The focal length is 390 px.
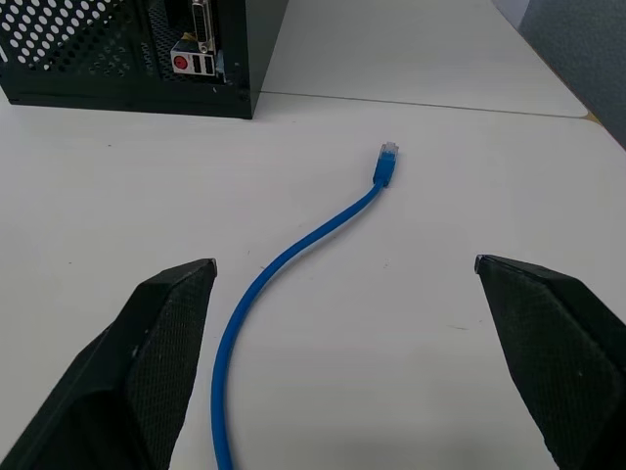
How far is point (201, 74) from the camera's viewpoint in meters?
0.27

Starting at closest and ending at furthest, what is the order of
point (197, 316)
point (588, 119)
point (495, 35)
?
1. point (197, 316)
2. point (588, 119)
3. point (495, 35)

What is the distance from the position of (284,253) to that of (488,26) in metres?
0.45

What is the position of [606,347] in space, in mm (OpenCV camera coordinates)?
(48, 18, 61)

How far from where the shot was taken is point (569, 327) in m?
0.07

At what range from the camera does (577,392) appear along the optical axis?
0.215 ft

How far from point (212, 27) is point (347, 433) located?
0.816 feet

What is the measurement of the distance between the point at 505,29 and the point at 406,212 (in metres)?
0.40

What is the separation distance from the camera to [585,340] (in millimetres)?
64

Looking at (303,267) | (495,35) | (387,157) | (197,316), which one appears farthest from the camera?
(495,35)

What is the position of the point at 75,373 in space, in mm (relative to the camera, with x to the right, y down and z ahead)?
(-37, 22, 60)

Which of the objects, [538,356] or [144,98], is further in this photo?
[144,98]

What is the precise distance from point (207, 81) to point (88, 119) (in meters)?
0.10

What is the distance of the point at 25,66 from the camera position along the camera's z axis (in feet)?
0.89

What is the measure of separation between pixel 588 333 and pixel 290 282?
0.13 m

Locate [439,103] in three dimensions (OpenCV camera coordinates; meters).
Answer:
(0.110, -0.110, 0.322)

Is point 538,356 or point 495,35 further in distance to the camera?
point 495,35

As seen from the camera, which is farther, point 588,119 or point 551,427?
point 588,119

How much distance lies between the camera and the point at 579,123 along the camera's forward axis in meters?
0.31

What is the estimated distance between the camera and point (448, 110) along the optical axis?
315 mm

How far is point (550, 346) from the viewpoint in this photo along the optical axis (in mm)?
73

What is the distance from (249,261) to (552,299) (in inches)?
5.57

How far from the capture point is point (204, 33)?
0.25 meters
